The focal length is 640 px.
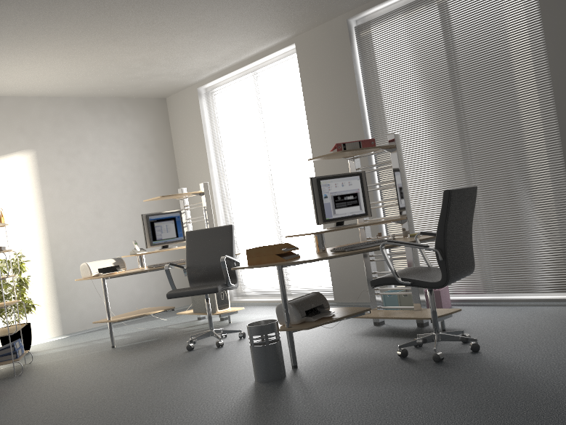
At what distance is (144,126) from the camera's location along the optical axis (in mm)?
8994

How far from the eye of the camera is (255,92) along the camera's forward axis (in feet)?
26.2

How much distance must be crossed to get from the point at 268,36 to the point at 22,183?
11.4 feet

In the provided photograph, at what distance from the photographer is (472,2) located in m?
5.51

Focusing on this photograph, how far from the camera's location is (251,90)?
26.0ft

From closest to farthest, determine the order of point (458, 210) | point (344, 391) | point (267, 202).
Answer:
1. point (344, 391)
2. point (458, 210)
3. point (267, 202)

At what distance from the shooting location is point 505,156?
214 inches

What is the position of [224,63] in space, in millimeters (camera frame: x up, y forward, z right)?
(1800, 7819, -712)

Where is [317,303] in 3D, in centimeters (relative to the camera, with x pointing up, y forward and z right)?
(-66, 471, 26)

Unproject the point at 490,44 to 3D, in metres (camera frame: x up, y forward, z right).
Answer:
(1.42, 5.42, 1.76)

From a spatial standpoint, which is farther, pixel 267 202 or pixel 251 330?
pixel 267 202

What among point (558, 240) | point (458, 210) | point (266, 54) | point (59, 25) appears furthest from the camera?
point (266, 54)

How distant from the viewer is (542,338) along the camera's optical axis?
4144 mm

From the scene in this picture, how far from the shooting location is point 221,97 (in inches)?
329

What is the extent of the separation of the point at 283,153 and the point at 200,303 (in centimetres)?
199

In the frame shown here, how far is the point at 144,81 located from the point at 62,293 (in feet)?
9.24

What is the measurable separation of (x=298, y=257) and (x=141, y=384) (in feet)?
4.78

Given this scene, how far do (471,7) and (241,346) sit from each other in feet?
11.5

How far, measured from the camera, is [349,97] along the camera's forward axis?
21.7ft

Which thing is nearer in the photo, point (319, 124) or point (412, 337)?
point (412, 337)

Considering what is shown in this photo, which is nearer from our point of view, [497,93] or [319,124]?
[497,93]

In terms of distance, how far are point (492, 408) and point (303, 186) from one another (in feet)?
15.7

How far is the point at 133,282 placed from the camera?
863cm
